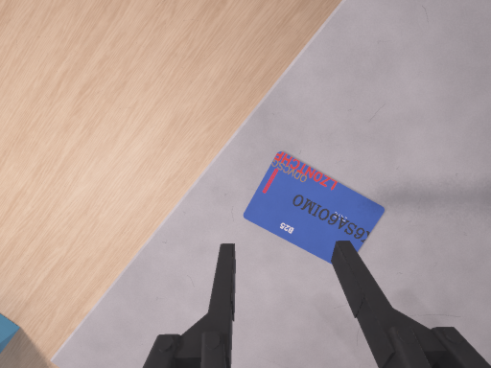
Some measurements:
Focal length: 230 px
### Measure how far the spot at (402, 280) sits above or below the gripper's centerline in the wrist view. Use centimetres.
5.8 down

### Measure how far the spot at (276, 173) sits above or below the gripper's centerline in the wrist view. Use centimetres.
1.4 up

### Measure how far the spot at (202, 288) sits above or below the gripper's centerline in the wrist view. Use centimetres.
6.9 down

